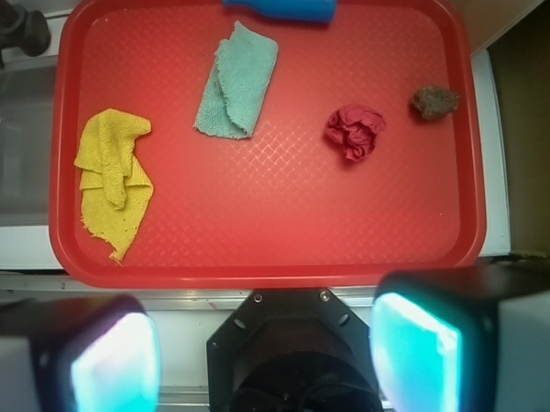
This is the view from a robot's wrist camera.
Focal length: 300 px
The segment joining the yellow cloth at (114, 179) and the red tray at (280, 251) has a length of 164 millimetres.
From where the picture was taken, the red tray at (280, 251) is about 287 millimetres away.
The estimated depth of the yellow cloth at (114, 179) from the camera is 259 millimetres.
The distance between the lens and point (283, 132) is 295 millimetres.
